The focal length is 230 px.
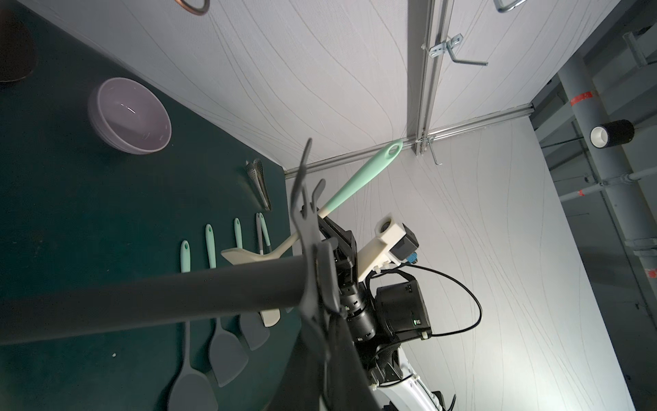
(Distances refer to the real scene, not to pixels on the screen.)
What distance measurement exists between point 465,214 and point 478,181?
122 mm

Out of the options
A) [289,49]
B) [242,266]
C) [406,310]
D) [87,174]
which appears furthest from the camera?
[289,49]

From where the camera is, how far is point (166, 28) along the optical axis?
15.03 inches

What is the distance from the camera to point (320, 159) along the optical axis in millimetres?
986

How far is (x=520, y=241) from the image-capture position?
74.9cm

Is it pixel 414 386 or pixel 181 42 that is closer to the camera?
pixel 414 386

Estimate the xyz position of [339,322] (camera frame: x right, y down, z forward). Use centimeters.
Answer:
(0.5, 4.3, 8.5)

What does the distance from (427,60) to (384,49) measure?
3.80 inches

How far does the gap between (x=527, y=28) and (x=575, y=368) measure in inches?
34.01

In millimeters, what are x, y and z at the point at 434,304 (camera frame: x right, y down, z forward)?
(381, 347, 799)

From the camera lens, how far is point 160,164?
467 mm

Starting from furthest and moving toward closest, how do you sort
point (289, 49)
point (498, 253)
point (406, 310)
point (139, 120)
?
point (498, 253)
point (289, 49)
point (139, 120)
point (406, 310)

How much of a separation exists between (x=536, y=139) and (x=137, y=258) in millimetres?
1151

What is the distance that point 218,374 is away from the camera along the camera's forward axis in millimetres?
469

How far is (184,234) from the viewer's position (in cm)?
49.0

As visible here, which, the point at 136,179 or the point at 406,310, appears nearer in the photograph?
the point at 406,310

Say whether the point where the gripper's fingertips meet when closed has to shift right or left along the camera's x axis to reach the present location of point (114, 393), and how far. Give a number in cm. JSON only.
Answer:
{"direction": "left", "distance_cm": 30.5}

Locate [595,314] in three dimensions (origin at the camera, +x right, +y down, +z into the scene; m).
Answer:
(0.786, 0.315, 0.666)

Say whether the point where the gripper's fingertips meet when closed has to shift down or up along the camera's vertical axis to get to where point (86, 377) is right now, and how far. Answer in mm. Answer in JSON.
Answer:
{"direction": "down", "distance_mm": 176}

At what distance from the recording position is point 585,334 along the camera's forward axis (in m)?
0.666

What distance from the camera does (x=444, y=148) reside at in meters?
0.874

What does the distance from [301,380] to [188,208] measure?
537 mm

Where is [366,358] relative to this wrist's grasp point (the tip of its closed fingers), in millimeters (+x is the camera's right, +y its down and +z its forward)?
(60, 160, 227)

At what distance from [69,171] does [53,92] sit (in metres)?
0.109

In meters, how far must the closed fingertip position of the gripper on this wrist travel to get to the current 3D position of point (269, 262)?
0.037

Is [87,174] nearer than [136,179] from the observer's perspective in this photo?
Yes

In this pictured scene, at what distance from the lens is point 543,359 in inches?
26.97
